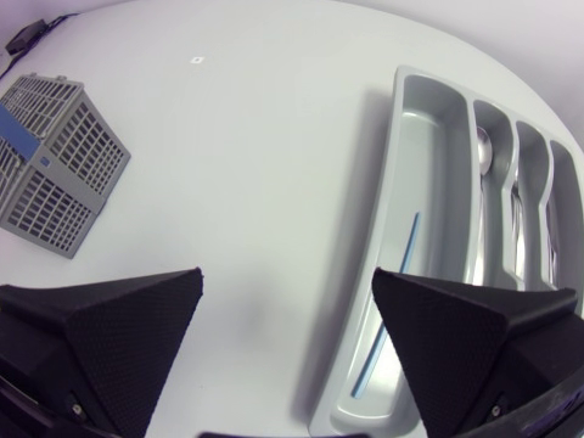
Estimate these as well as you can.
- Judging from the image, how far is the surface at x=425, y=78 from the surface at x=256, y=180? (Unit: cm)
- approximately 21.3 centimeters
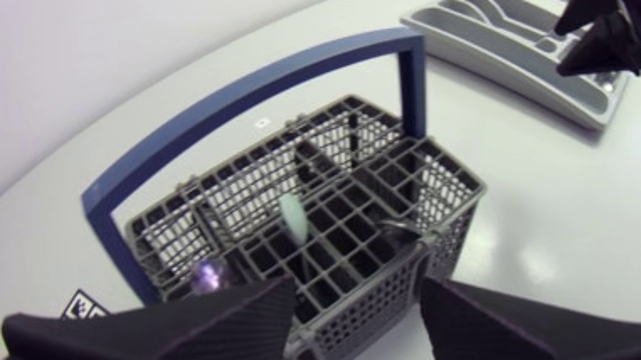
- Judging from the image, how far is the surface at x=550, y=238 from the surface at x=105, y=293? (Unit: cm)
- approximately 47.0 centimeters
